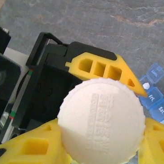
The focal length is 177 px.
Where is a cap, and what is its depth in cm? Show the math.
Location: (101, 124)
Endpoints: (61, 135), (143, 112)
Size in the image = sqrt((143 - 61)**2 + (135 - 112)**2) = 85 px
True size ~ 3.7 cm
Depth = focal length * true size / size in the image = 177 * 3.7 / 85 = 7.7 cm
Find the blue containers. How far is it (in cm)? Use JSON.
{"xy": [160, 102], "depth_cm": 32.1}
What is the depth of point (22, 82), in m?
0.14
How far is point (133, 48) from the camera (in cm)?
37.9
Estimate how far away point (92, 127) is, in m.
0.08
